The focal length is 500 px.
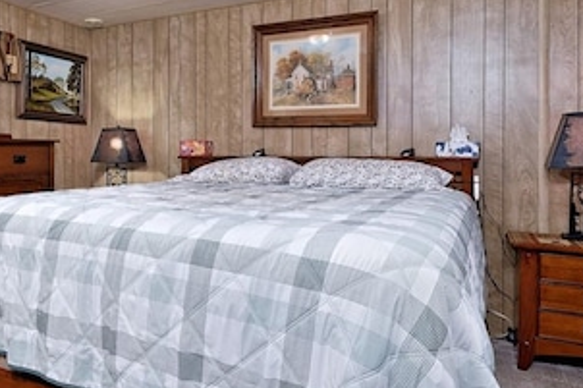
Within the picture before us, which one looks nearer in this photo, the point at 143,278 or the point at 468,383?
the point at 468,383

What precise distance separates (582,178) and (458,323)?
2401mm

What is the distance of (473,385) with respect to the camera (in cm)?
121

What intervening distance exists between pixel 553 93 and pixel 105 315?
2890 mm

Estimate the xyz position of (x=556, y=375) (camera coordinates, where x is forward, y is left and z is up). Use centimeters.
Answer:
(285, -128, -89)

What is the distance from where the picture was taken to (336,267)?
1254 millimetres

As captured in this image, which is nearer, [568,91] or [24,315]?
[24,315]

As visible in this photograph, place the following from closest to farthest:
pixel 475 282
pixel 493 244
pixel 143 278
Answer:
1. pixel 143 278
2. pixel 475 282
3. pixel 493 244

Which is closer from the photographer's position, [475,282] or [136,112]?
[475,282]

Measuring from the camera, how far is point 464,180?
325 cm

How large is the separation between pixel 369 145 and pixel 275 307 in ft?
8.02

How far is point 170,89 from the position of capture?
13.4 feet

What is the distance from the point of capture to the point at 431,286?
1.21m

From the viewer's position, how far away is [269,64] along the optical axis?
12.4ft

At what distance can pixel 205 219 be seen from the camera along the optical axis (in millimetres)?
1537

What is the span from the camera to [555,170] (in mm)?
3278

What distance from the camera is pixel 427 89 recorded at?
11.3 feet

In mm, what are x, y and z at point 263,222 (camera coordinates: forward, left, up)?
(1493, 95, -80)

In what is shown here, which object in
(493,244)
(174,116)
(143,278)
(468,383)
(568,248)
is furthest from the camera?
(174,116)

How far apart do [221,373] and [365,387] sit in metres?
0.39

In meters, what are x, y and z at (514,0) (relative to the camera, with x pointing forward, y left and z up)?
(3.25, -1.32, 1.19)

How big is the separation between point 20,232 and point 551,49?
3.09 meters

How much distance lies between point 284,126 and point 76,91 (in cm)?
191
